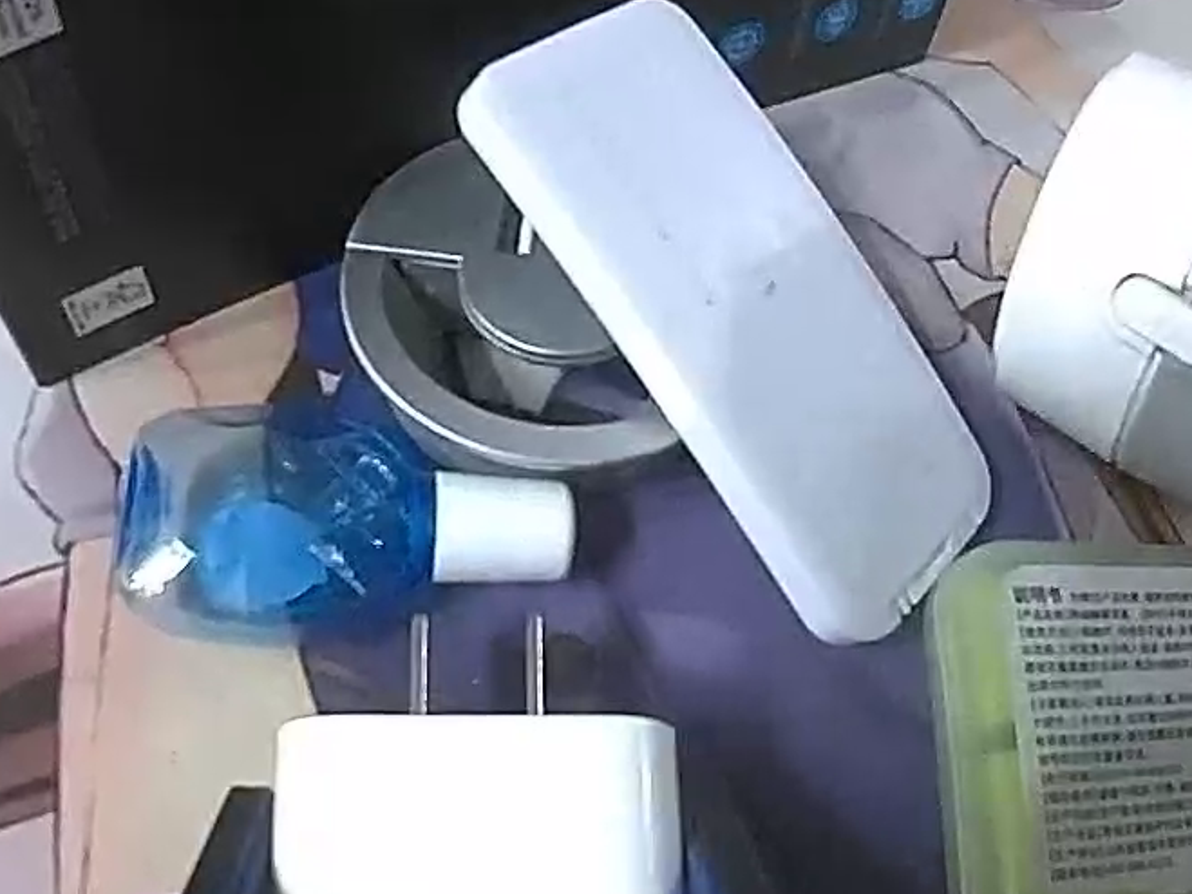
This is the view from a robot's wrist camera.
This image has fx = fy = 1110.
[request] Cutting the photo along a vertical line between the blue bottle at pixel (x=281, y=522) and the white power bank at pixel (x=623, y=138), which half, right or left, would the blue bottle at pixel (x=281, y=522) end up in?
[reply] left
[request] For an arm entering from the left edge of the camera's view, which of the blue bottle at pixel (x=281, y=522) or the white power bank is first in line?
[reply] the blue bottle
[request] Sweeping a ruler's edge bottom-to-top across the picture, which object does it meet first, the blue bottle at pixel (x=281, y=522) or the white power bank?
[reply] the blue bottle
